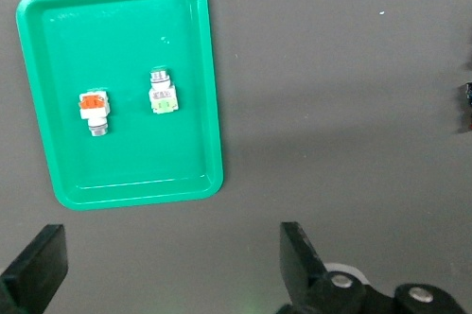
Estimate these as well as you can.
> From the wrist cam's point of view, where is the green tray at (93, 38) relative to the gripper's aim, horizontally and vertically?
0.143 m to the left, then 0.132 m up
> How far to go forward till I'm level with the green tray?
0.383 m
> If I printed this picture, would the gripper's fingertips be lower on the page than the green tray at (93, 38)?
yes
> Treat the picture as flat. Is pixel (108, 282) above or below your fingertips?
below
